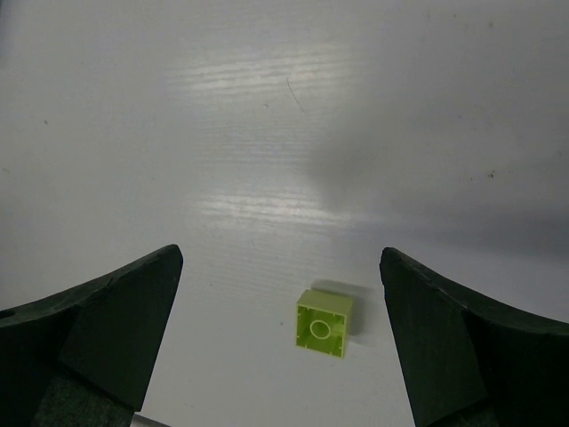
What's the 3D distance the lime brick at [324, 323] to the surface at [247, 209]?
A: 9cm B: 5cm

A

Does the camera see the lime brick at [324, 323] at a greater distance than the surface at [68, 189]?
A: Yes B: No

B

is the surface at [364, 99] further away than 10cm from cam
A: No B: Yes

B

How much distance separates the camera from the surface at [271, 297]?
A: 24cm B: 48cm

A

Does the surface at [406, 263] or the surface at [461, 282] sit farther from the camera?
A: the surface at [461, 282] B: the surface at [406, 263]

A

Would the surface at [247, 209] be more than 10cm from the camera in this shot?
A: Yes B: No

A

